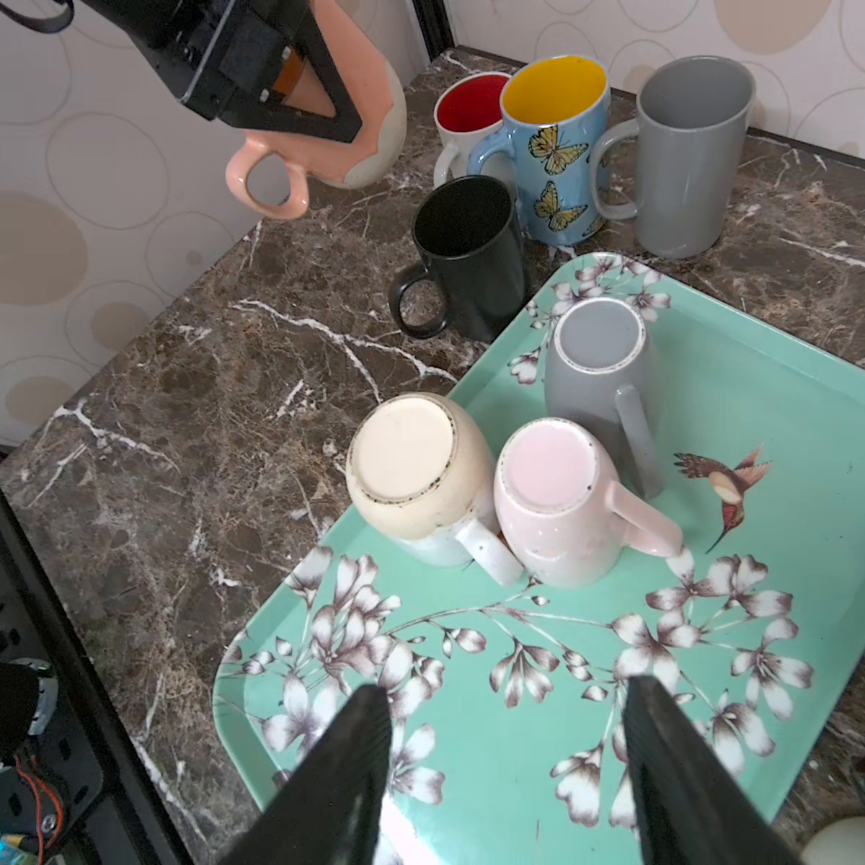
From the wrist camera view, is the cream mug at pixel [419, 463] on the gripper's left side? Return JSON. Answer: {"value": true}
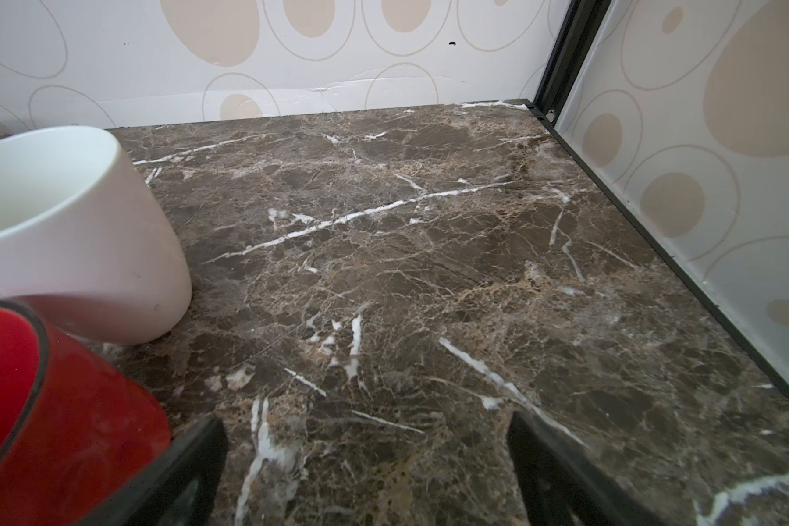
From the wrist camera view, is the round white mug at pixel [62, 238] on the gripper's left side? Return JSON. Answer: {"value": true}
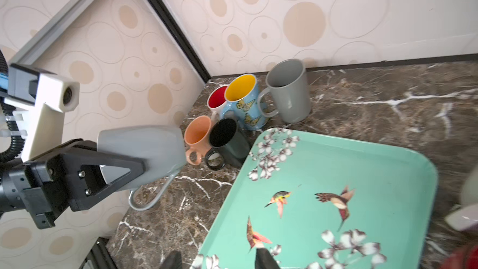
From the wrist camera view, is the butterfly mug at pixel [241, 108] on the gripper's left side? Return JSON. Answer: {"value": false}
